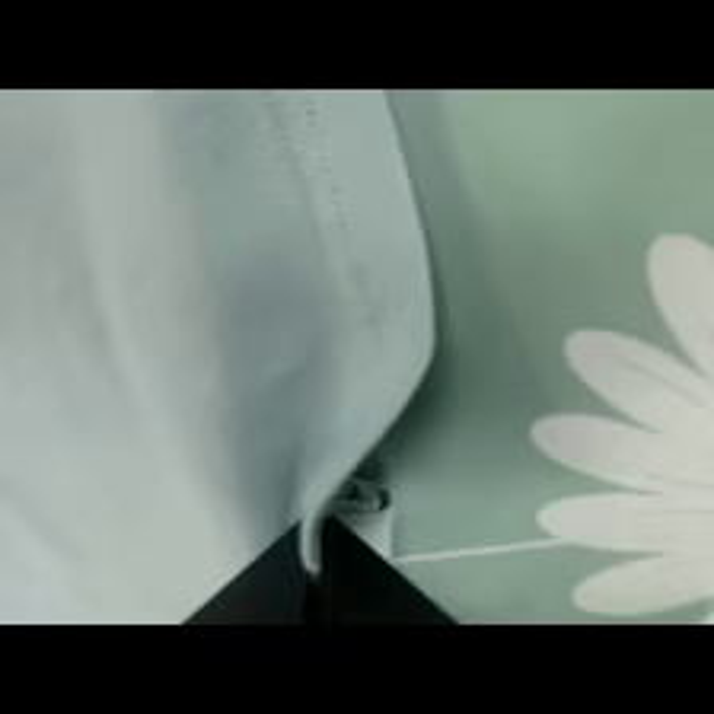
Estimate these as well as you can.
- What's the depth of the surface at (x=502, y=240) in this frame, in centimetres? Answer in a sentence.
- The surface at (x=502, y=240) sits 13.6 cm from the camera.
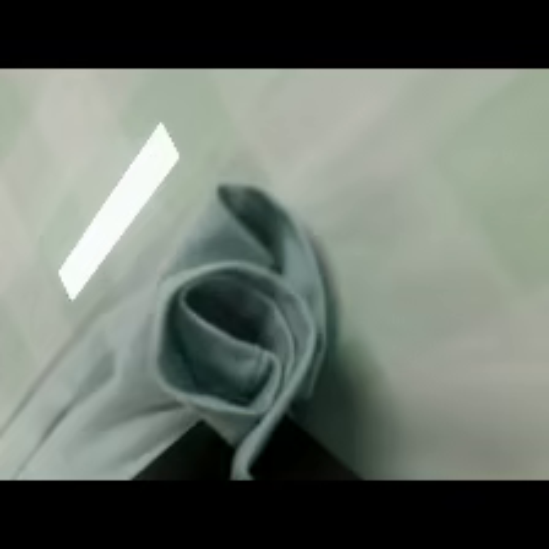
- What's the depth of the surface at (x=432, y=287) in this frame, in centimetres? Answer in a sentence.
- The surface at (x=432, y=287) sits 12.9 cm from the camera.
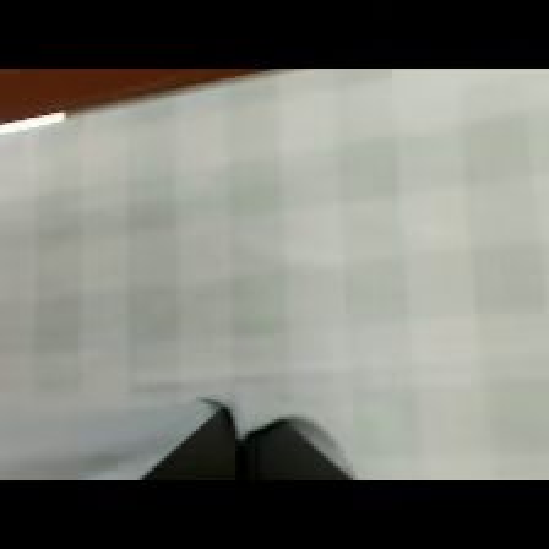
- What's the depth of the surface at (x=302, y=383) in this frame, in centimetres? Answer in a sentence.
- The surface at (x=302, y=383) sits 36.6 cm from the camera.
